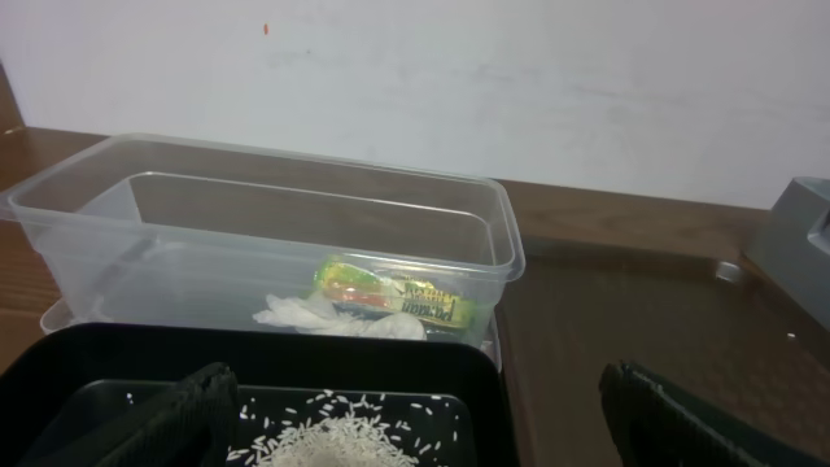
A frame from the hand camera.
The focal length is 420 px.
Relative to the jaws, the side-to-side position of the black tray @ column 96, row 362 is 201 millimeters to the left.
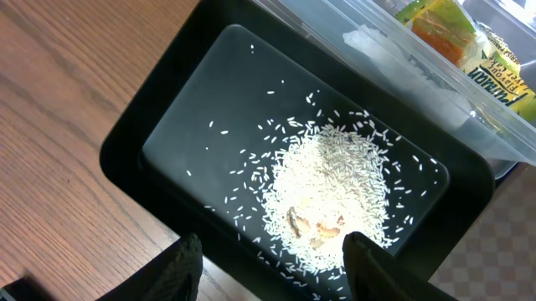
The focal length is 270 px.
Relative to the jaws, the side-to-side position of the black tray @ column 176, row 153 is 89 millimeters to the left.
